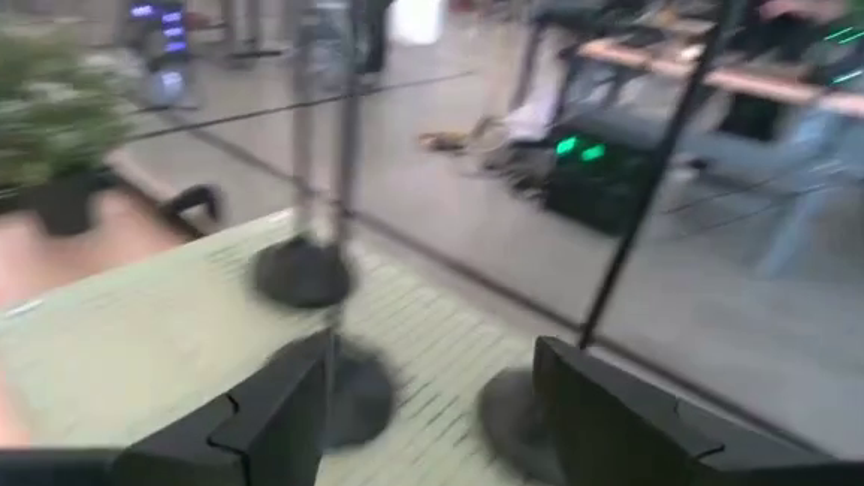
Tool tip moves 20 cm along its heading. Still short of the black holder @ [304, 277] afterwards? no
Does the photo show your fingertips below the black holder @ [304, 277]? yes
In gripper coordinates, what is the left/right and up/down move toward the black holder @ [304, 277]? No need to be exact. left: 6 cm; down: 5 cm
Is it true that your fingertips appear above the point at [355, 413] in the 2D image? yes
